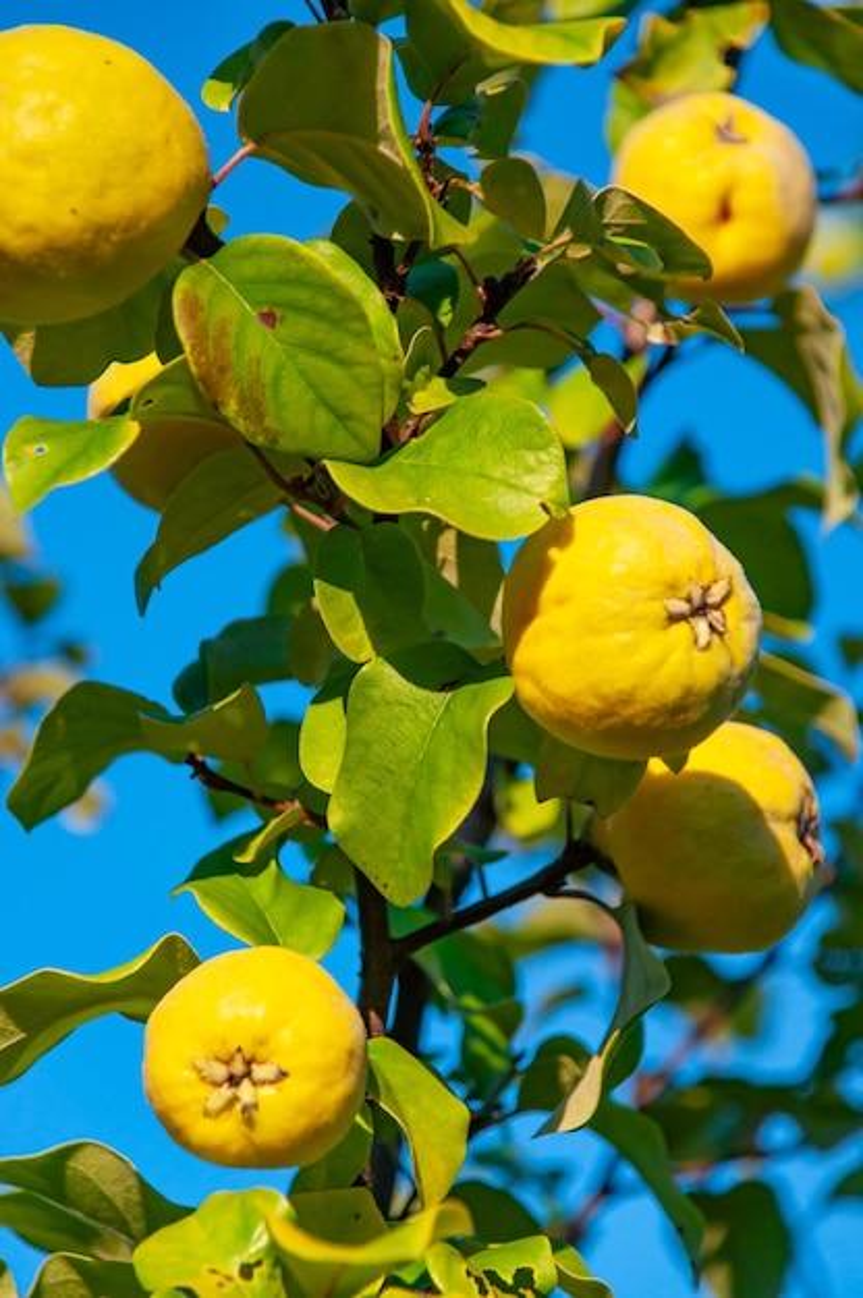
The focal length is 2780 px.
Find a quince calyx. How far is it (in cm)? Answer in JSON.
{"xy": [235, 1081], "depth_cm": 79.2}
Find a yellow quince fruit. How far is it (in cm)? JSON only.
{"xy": [629, 627], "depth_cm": 82.4}
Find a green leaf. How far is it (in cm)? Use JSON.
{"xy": [411, 762], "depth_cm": 84.7}
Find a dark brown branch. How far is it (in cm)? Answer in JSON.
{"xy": [500, 900], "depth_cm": 96.3}
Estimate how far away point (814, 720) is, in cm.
121.7
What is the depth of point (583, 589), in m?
0.827
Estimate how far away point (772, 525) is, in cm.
126.0
